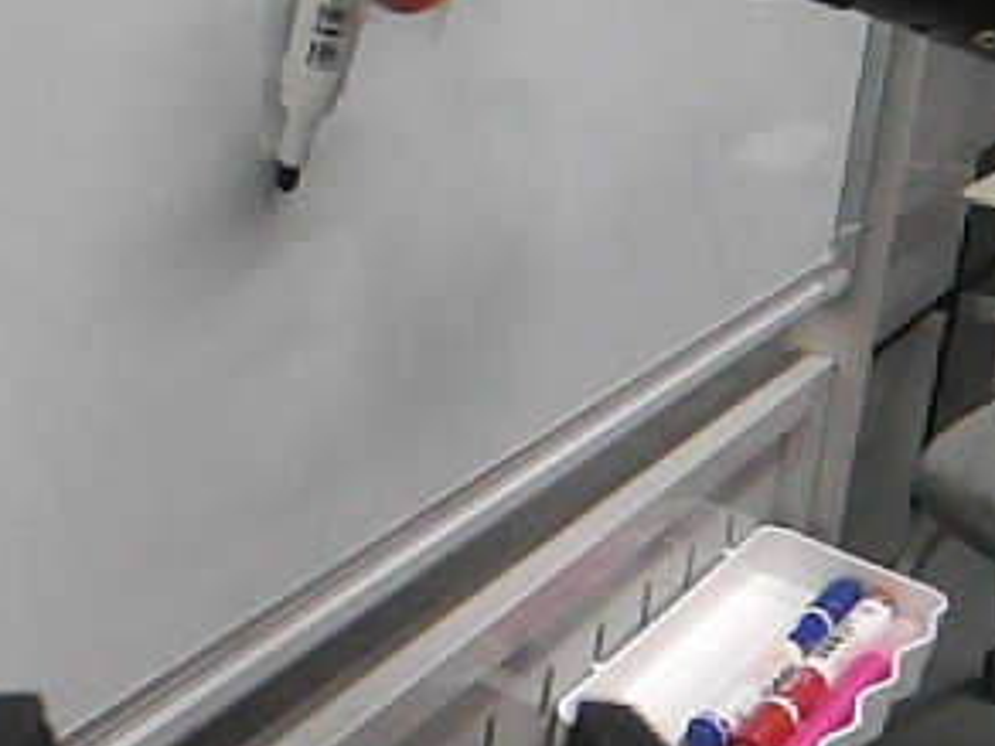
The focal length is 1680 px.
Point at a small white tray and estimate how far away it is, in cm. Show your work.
Pixel: (676, 662)
Edge pixels: (676, 607), (878, 734)
Span in the image = √((878 − 676)² + (734 − 607)²) = 239 px
Real span ≈ 9.1 cm
Depth = focal length × real span / span in the image = 1680 × 9.1 / 239 = 64.0 cm
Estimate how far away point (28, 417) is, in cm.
33.9
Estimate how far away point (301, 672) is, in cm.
46.0
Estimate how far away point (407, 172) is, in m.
0.433
